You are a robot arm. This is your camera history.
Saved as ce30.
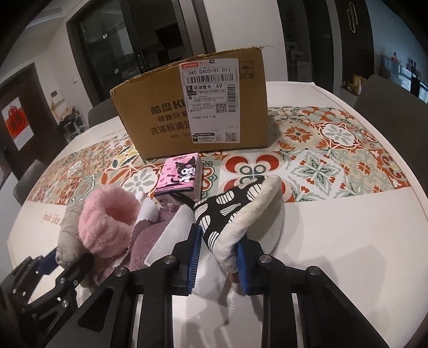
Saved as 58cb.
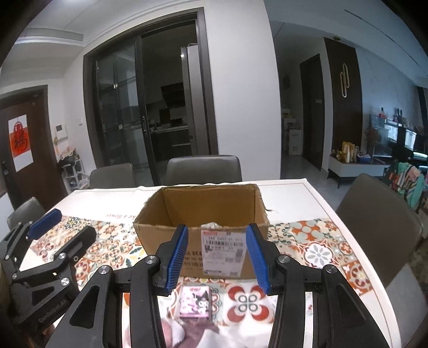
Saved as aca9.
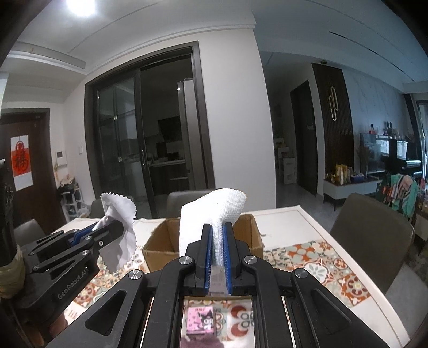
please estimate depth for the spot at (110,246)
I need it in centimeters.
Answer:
about 14.7cm
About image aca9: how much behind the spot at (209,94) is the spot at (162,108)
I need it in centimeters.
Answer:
about 199.4cm
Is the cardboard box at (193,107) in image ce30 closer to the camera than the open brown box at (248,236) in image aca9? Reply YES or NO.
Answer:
YES
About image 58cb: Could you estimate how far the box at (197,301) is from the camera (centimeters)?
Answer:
about 23.4cm
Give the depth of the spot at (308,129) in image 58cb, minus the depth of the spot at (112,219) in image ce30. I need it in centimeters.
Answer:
270.0cm
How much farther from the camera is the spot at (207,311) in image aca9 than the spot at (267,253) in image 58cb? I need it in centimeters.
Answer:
17.1cm
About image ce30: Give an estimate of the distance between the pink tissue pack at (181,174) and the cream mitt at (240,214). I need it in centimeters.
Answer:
about 11.5cm
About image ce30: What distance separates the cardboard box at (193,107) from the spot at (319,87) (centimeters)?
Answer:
about 54.6cm
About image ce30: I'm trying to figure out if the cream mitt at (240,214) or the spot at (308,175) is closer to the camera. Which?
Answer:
the cream mitt at (240,214)
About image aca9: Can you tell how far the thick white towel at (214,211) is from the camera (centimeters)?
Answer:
about 13.1cm
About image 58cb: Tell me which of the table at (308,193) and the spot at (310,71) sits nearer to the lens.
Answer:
the table at (308,193)
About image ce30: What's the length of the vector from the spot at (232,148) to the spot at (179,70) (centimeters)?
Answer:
about 14.0cm
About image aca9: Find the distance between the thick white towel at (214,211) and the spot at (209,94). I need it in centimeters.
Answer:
about 149.0cm
